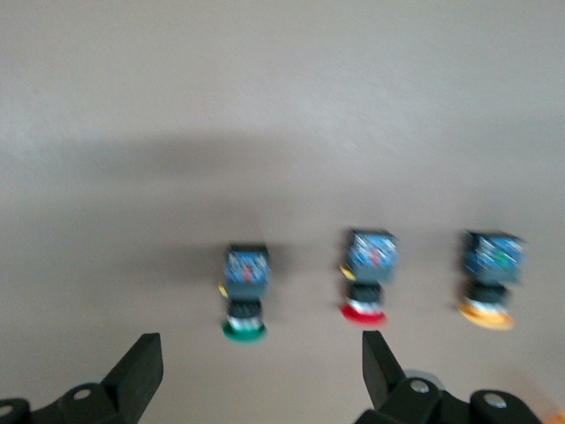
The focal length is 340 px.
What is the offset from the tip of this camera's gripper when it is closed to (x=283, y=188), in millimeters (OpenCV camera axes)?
(10, -80, 122)

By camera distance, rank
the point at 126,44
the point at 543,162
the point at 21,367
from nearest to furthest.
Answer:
the point at 126,44, the point at 543,162, the point at 21,367

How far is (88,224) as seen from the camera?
0.29m

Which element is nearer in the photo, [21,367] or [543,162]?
[543,162]

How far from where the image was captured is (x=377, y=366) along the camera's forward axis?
0.397ft

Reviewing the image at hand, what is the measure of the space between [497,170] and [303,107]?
0.17 m

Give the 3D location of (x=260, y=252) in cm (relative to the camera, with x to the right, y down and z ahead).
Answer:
(-1.9, 3.2, 28.1)

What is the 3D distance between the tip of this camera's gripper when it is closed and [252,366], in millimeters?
182

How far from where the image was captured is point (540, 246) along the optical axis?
30.6 cm

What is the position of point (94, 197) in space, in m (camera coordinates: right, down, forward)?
(-0.157, -0.013, 0.281)

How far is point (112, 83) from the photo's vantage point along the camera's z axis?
262 mm

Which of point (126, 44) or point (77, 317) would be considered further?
point (77, 317)

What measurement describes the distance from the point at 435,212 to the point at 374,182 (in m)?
0.06

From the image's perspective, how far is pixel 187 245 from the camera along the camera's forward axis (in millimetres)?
294

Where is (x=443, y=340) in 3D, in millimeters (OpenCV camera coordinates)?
(152, 122, 325)

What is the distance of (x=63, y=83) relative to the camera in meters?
0.26

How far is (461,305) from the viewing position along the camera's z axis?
31.3 cm

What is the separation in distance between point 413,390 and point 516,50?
0.932 feet

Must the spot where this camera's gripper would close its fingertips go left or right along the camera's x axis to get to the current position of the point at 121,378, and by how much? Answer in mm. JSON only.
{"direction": "left", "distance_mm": 44}

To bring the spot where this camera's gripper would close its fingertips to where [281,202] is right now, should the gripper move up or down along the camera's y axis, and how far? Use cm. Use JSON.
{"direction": "up", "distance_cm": 6.9}

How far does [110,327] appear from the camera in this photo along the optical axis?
0.31 metres

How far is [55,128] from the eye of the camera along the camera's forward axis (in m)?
0.27

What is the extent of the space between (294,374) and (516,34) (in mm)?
347

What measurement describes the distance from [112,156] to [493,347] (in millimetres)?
389

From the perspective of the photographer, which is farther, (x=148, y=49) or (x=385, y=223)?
(x=385, y=223)

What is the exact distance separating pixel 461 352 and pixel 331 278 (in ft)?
0.50

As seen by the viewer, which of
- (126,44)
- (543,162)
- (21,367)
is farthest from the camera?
(21,367)
